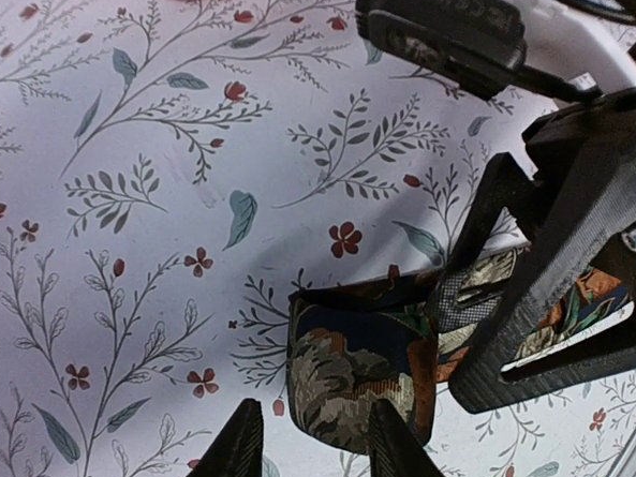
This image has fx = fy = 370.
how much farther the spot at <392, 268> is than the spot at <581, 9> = 10.3 cm.
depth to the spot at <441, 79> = 19.9 cm.
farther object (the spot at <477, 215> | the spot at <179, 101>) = The spot at <179, 101>.
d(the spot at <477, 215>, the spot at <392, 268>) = 5.2 cm.
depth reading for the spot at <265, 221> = 16.7 cm.
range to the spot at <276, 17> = 18.5 cm.
